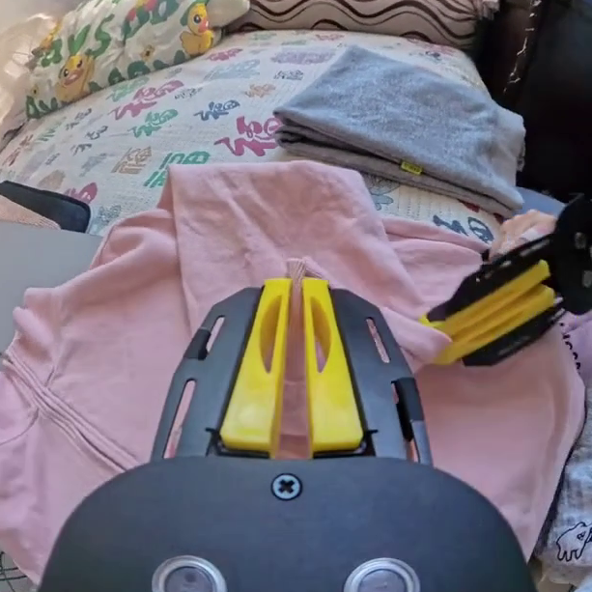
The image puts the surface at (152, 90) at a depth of 712 millimeters.
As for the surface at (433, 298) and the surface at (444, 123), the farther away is the surface at (444, 123).
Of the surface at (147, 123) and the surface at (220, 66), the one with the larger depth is the surface at (220, 66).
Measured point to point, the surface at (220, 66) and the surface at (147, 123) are 399 millimeters apart.
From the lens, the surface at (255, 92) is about 594 millimeters away.
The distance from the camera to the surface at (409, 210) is 411 millimeters.
